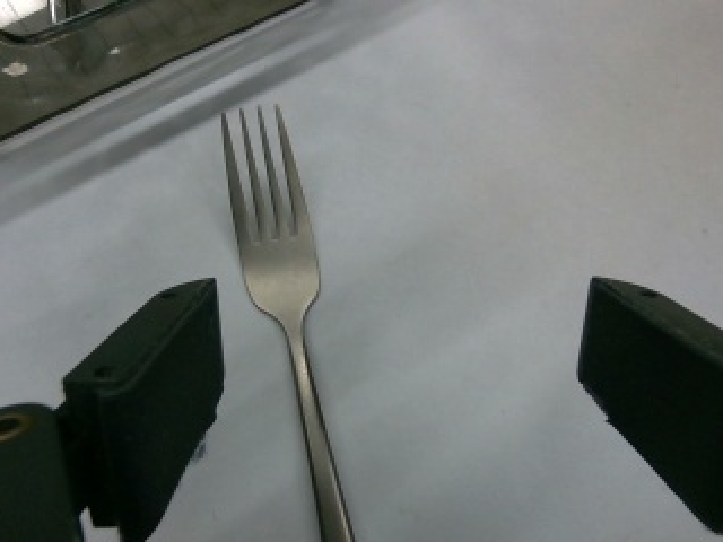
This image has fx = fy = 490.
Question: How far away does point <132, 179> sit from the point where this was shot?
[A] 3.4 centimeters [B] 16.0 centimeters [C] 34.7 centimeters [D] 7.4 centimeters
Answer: B

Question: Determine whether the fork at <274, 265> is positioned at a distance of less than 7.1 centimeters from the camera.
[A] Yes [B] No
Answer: B

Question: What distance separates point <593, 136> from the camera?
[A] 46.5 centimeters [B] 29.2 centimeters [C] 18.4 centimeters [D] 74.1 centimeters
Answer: C

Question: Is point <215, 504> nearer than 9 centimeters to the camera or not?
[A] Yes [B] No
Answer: B

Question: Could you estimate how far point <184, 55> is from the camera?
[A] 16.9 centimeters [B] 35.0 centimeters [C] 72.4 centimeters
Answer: A

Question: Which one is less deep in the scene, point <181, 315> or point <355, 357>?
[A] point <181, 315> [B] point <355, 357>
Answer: A

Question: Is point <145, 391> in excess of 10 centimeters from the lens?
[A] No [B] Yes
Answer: A

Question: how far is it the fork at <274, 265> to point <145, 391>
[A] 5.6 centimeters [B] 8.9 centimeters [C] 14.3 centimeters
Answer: B

